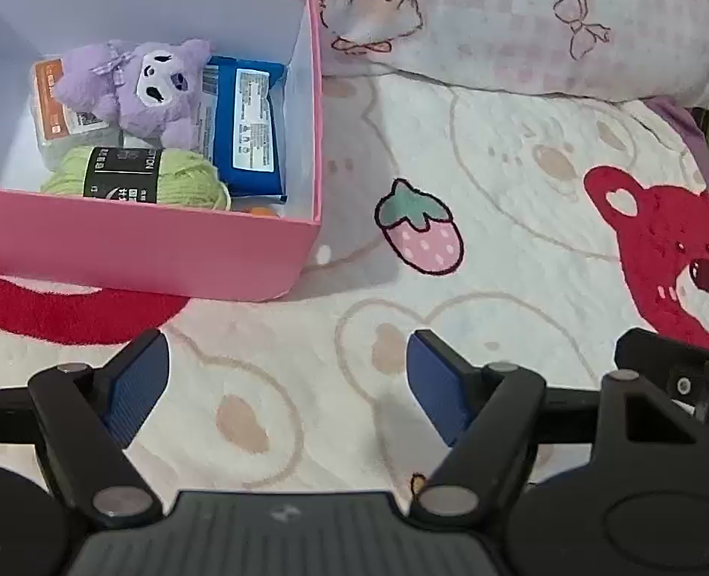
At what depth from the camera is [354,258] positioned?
0.40 meters

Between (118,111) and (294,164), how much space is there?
4.94 inches

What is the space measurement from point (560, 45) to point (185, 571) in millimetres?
535

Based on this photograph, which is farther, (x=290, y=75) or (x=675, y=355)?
(x=290, y=75)

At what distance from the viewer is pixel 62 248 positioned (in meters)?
0.29

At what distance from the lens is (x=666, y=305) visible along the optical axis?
445 millimetres

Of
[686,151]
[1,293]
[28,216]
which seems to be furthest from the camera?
[686,151]

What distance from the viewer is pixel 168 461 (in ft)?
0.98

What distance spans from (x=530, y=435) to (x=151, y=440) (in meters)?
0.27

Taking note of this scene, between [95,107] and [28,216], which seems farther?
[95,107]

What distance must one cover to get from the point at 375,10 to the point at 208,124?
172 mm

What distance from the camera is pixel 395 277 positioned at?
1.299 feet

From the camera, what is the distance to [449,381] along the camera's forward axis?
122 mm

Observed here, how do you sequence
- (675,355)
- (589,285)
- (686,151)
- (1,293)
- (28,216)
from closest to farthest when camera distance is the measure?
1. (675,355)
2. (28,216)
3. (1,293)
4. (589,285)
5. (686,151)

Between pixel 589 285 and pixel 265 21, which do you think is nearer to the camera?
pixel 265 21

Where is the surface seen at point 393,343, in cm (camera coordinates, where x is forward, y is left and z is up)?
(37.1, -2.6, -3.7)

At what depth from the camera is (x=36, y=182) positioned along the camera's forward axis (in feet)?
1.14

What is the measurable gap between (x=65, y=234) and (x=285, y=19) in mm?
233

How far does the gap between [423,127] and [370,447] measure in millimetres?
269

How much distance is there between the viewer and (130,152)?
306mm

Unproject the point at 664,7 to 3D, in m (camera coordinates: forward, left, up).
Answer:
(0.461, -0.334, 0.271)

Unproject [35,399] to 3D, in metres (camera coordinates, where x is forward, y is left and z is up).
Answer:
(0.083, 0.054, -0.021)

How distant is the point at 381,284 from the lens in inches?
15.38
